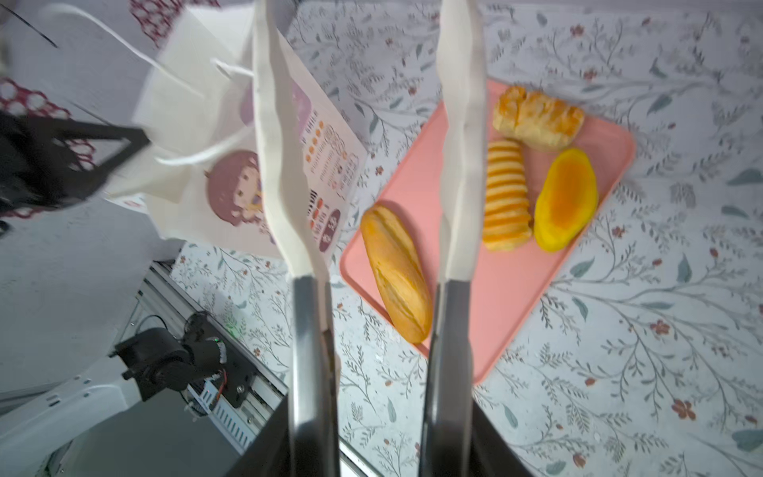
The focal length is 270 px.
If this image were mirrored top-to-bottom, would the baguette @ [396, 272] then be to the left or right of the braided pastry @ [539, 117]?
left
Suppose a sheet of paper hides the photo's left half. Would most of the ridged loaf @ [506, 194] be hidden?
no
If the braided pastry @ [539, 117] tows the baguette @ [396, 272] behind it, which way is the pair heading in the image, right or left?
right
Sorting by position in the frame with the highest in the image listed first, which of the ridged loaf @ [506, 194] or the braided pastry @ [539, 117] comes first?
the braided pastry
